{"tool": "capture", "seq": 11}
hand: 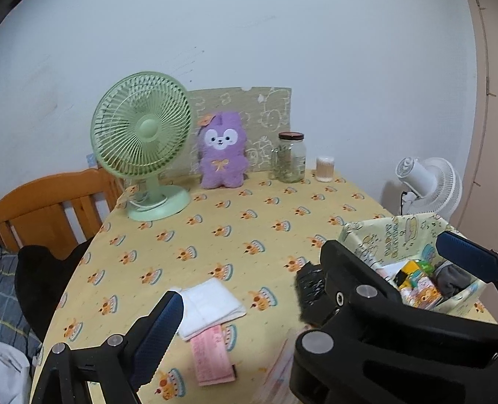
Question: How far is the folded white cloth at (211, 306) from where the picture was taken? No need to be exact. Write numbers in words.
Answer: Ten inches.

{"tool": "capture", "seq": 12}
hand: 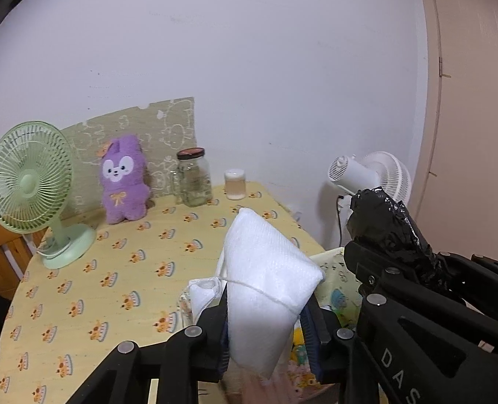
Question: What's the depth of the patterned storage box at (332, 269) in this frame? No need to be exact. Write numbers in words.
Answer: Ten inches.

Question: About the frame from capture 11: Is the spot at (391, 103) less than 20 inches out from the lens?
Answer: Nope.

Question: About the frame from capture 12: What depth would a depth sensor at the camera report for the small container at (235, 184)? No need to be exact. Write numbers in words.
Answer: Twenty-three inches.

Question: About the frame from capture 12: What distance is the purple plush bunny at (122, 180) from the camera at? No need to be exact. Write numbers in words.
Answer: Twenty inches.

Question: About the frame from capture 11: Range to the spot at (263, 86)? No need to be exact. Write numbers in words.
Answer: Twenty-five inches.

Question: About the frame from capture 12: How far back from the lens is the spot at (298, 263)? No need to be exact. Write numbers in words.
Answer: Four inches.

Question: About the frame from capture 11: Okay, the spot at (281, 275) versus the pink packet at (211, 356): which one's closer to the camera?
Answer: The pink packet at (211, 356).

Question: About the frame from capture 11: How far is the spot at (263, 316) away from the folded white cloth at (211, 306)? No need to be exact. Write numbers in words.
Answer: Three inches.

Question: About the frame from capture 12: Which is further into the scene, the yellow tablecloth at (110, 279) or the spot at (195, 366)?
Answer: The yellow tablecloth at (110, 279).

